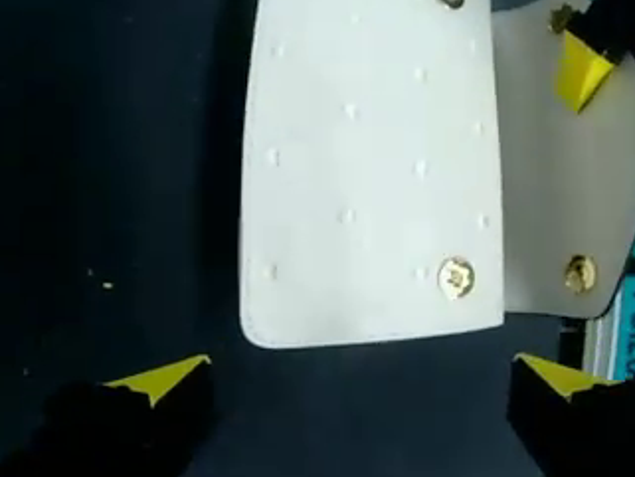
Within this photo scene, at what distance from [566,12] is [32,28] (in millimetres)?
275

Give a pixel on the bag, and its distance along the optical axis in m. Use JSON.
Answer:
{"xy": [372, 133], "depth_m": 0.178}

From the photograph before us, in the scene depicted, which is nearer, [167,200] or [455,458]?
[167,200]

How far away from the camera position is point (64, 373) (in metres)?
0.160

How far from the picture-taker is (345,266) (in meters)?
0.174

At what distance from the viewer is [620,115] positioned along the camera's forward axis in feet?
0.525

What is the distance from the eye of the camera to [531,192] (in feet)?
0.685

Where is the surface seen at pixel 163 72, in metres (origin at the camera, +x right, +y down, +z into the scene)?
(-0.077, -0.079, 0.185)

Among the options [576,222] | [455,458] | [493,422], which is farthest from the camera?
[493,422]

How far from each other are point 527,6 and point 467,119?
9.3cm

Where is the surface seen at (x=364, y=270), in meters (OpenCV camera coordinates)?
(0.020, 0.013, 0.177)

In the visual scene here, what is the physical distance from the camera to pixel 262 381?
224mm

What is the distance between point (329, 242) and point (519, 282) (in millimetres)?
118

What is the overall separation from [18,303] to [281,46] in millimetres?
160

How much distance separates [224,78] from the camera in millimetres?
205

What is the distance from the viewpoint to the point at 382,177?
0.180m

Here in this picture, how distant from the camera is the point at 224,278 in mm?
210
